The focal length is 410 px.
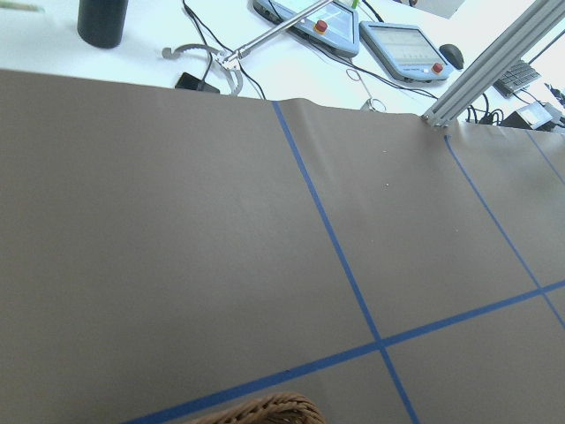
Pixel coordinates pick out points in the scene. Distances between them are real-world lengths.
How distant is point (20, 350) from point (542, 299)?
69.7 cm

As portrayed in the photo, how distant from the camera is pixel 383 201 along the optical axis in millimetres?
646

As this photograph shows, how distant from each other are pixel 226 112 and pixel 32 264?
13.92 inches

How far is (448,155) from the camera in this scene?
799 millimetres

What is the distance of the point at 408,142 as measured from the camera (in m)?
0.777

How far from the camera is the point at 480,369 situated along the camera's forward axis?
0.516 metres

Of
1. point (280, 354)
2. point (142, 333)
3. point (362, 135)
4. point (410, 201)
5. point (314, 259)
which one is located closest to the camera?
point (142, 333)

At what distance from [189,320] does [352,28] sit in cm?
100.4

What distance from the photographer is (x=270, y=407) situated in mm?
371

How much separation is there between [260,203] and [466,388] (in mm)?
342

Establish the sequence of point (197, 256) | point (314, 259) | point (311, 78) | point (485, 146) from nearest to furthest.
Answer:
point (197, 256) < point (314, 259) < point (485, 146) < point (311, 78)

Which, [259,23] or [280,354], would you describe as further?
[259,23]

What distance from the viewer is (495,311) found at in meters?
0.588

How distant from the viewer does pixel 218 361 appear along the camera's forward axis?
40.8 centimetres

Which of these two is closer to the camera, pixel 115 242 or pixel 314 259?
pixel 115 242

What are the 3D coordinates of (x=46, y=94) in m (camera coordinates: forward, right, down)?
(0.531, -0.307, -0.154)

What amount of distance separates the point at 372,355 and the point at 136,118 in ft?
1.423

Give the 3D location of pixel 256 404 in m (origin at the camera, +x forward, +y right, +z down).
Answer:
(0.373, -0.024, 0.173)

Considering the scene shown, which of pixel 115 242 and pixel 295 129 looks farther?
pixel 295 129

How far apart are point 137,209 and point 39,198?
0.101 meters

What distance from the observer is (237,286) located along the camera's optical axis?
0.465 m

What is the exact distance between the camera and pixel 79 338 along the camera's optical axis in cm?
37.6

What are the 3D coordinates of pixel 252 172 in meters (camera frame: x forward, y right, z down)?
(0.582, -0.044, -0.058)
